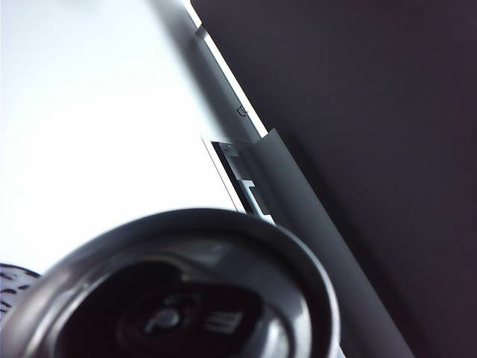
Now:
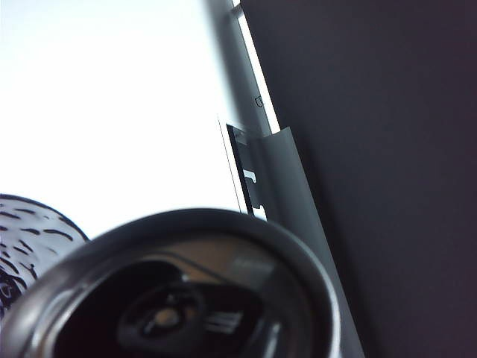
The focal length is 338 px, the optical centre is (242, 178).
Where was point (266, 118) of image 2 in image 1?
[252, 125]
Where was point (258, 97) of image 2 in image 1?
[239, 107]
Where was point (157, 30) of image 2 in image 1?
[122, 70]
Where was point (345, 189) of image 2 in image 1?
[343, 174]
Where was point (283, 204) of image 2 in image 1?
[287, 204]
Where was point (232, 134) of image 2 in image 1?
[219, 150]
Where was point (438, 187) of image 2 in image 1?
[433, 148]
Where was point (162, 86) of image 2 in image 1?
[137, 121]
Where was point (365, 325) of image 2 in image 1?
[398, 306]
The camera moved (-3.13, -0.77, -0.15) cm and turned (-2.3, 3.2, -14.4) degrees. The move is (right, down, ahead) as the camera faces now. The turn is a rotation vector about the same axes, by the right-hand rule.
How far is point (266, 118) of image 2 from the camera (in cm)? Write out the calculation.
Match in image 1: (252, 125)
Lens distortion: small
Corrected for the turn = (252, 125) rotated by (2.3, -3.2, 14.4) degrees = (248, 113)
Disparity in x = 248 − 266 = -18 px
Pixels from centre = 248 − 242 = 6 px
Depth = (focal length × move right − pixels from centre × move ahead) / disparity = (338 × (-3.13) − 6 × (-0.15)) / (-18) = (-1057.94 − (-0.9)) / (-18) = -1057.04 / (-18) = 58.7 cm
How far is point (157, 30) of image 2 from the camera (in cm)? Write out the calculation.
Match in image 1: (122, 70)
Lens distortion: small
Corrected for the turn = (122, 70) rotated by (2.3, -3.2, 14.4) degrees = (132, 23)
Disparity in x = 132 − 157 = -25 px
Pixels from centre = 132 − 242 = -110 px
Depth = (focal length × move right − pixels from centre × move ahead) / disparity = (338 × (-3.13) − (-110) × (-0.15)) / (-25) = (-1057.94 − 16.5) / (-25) = -1074.44 / (-25) = 43.0 cm
